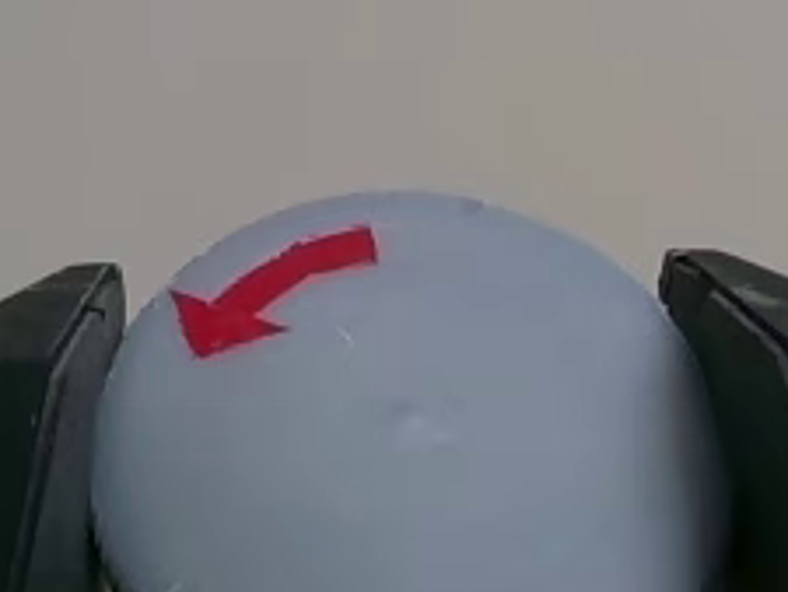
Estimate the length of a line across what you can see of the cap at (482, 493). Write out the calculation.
True span: about 4.7 cm
Endpoints: (96, 493), (723, 493)
Apparent span = 723 - 96 = 627 px
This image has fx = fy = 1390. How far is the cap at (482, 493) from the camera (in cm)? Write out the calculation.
Distance from the camera = focal length * true span / apparent span = 1390 * 4.7 / 627 = 10.4 cm
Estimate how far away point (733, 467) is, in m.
0.104
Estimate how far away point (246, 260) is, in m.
0.116
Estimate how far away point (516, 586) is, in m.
0.095
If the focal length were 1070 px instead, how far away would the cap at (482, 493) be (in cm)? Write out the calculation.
Distance from the camera = focal length * true span / apparent span = 1070 * 4.7 / 627 = 8.0 cm
